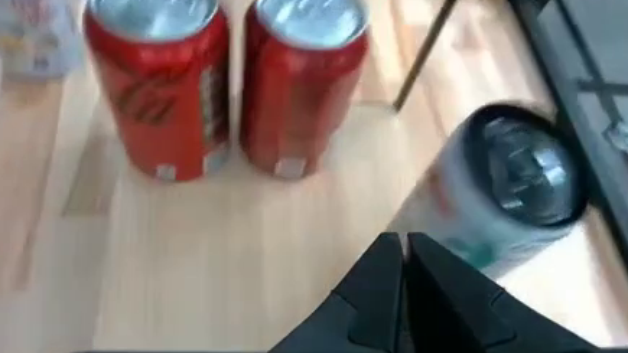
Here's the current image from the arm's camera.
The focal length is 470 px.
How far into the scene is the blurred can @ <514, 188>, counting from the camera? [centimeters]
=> 15.7cm
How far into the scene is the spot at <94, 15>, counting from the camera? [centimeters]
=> 20.8cm
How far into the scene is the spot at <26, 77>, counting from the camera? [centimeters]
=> 37.6cm
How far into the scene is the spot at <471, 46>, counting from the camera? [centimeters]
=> 48.9cm
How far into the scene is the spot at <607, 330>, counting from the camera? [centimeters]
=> 34.5cm
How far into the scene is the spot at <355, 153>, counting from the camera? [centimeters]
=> 34.1cm
